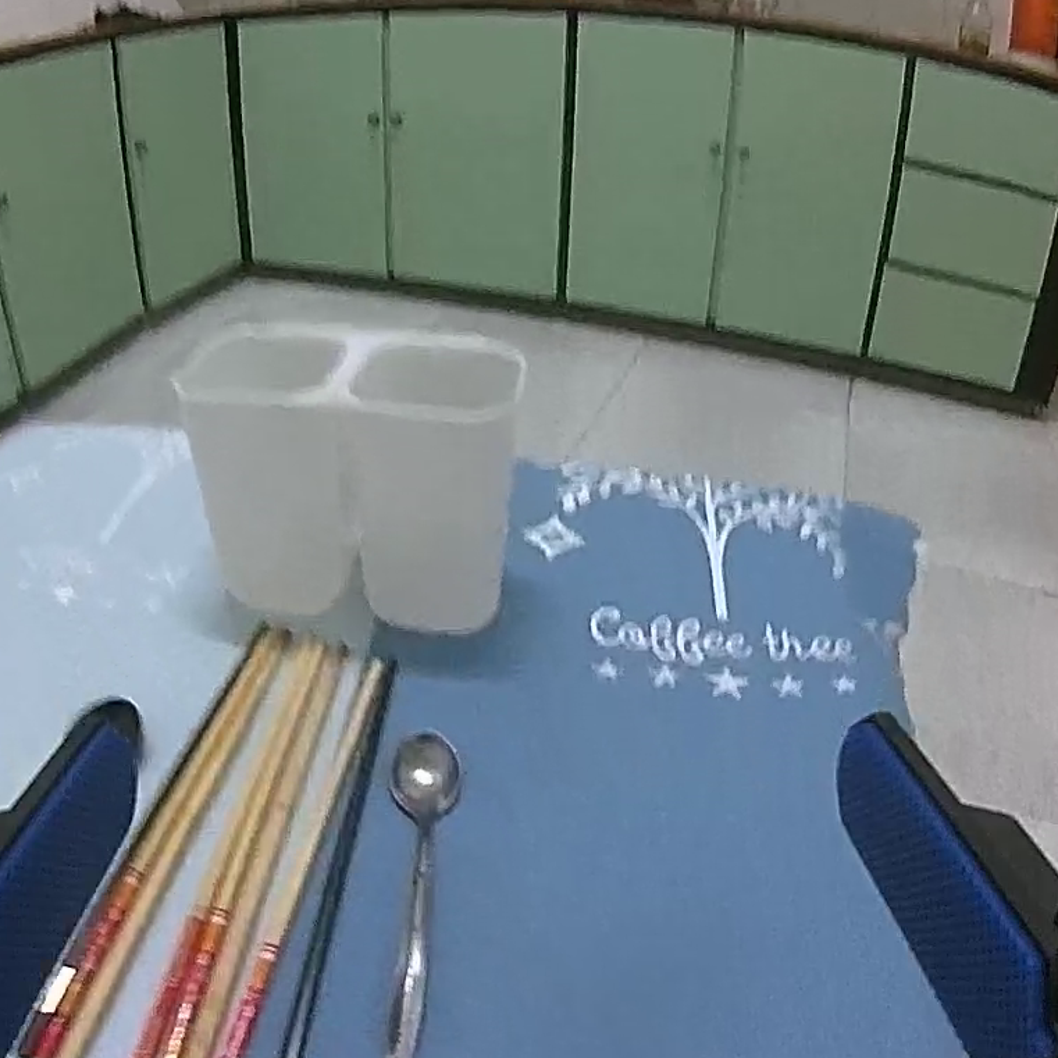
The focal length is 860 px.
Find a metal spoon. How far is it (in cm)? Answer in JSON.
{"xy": [420, 889], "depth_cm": 28.7}
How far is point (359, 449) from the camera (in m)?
0.35
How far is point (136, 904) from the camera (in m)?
0.27
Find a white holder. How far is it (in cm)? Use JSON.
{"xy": [348, 485], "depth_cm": 37.3}
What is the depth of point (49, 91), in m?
1.48
